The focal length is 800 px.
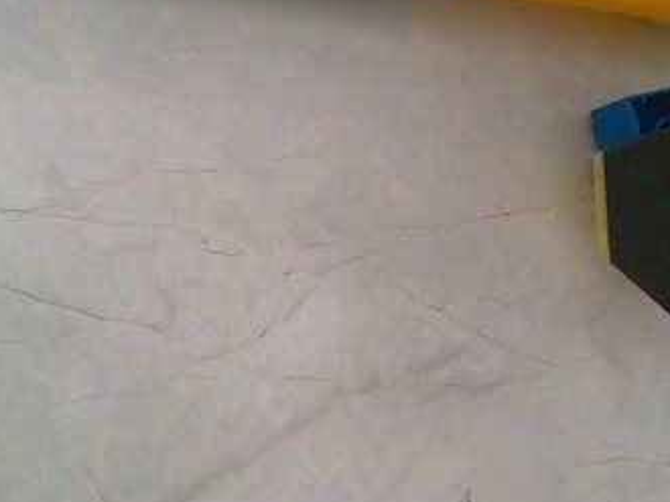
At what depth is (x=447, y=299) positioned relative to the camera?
246 millimetres

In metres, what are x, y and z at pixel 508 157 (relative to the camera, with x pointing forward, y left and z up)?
(0.258, -0.057, 0.031)

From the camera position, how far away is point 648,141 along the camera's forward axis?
21.1 centimetres

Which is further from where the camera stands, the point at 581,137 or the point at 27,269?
the point at 581,137

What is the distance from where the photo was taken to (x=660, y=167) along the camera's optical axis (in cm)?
21.0

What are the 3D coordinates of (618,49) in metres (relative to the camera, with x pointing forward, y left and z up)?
(0.281, -0.103, 0.073)

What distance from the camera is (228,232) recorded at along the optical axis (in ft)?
0.728

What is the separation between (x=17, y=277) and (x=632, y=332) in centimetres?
19.4

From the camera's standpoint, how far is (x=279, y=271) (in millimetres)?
226

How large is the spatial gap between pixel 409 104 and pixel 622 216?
73mm

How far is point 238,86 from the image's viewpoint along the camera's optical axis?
0.226 meters

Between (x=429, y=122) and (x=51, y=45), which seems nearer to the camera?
(x=51, y=45)

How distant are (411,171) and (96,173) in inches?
3.64

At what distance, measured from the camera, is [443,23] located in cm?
25.4

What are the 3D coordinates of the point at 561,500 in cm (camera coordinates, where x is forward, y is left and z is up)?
(25.4, -7.1, -7.8)

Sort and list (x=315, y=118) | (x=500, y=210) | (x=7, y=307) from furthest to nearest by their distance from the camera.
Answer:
(x=500, y=210), (x=315, y=118), (x=7, y=307)

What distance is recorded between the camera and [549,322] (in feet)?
0.848

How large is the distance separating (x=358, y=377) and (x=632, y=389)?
0.100 metres

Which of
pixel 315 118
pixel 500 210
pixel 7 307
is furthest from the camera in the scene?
pixel 500 210

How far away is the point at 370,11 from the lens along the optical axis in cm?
24.5

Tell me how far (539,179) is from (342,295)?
8.1 centimetres

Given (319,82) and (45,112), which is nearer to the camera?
(45,112)

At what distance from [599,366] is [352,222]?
0.324 ft
